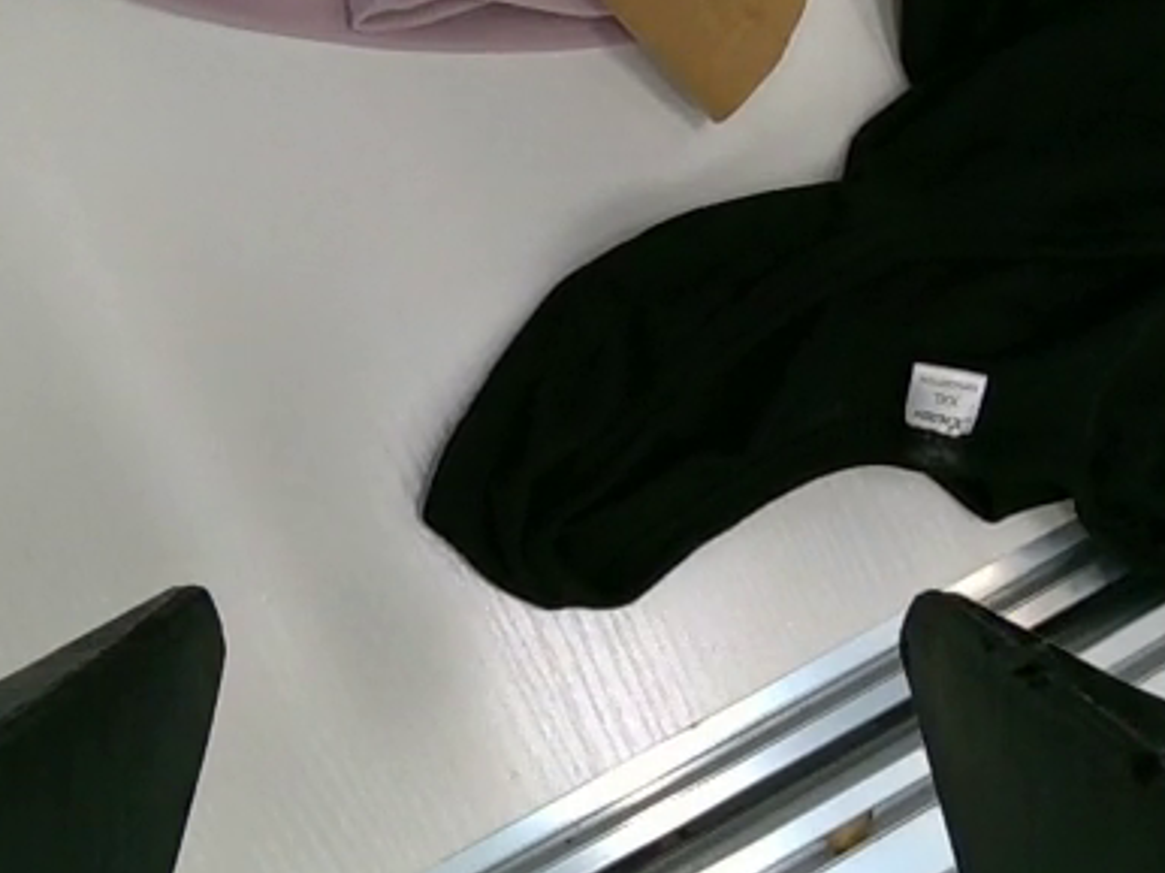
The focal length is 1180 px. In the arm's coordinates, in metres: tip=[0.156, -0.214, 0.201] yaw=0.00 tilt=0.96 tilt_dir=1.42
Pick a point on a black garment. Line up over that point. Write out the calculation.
Black garment: at (1109, 209)
Going straight down, the gripper lands at: (430, 593)
Gap right in the image ≈ 0.189 m
Gap up in the image ≈ 0.113 m
Image right, in the arm's axes = (cos(yaw), sin(yaw)) = (cos(0.00), sin(0.00)) = (1.000, 0.000)
Image up, in the arm's axes = (-sin(yaw), cos(yaw)) = (0.000, 1.000)
Move = gap right × image right + gap up × image up = 0.189 × (1.000, 0.000) + 0.113 × (0.000, 1.000) = (0.189, 0.113) m
New position = tip + move = (0.156, -0.214) + (0.189, 0.113) = (0.345, -0.101) m
Length of the move = √(0.189² + 0.113²) = 0.220 m
Lined up before moving (within 0.02 m)? 0.220 ≥ 0.02, so no
